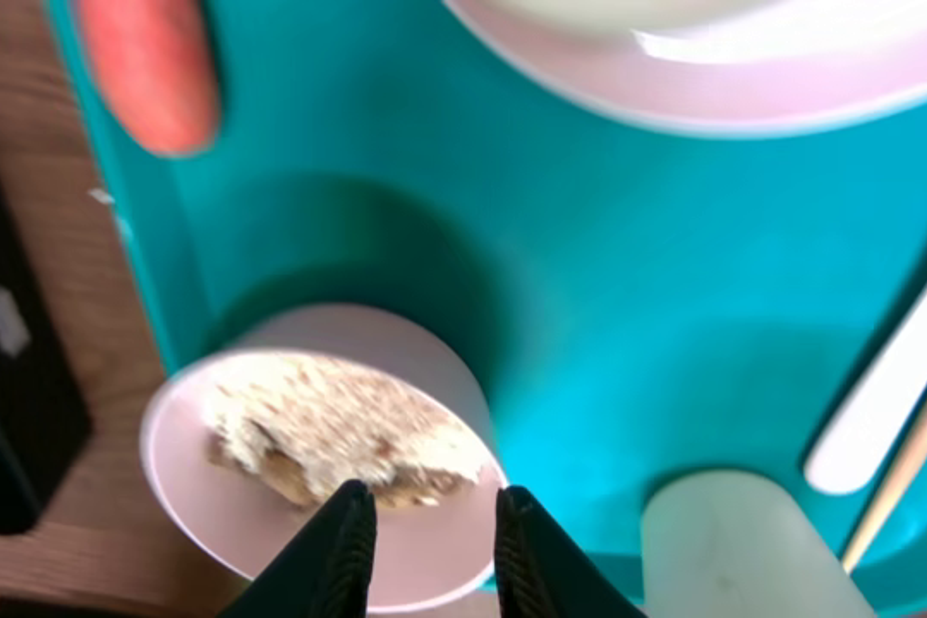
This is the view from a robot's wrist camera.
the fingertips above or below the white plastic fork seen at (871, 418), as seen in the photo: Below.
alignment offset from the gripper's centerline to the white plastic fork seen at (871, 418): 14.2 cm to the right; 3.8 cm down.
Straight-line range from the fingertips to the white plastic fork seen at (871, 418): 16.5 cm.
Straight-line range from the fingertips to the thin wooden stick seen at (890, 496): 19.6 cm.
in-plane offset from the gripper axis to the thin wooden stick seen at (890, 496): 16.4 cm to the right; 7.5 cm down.
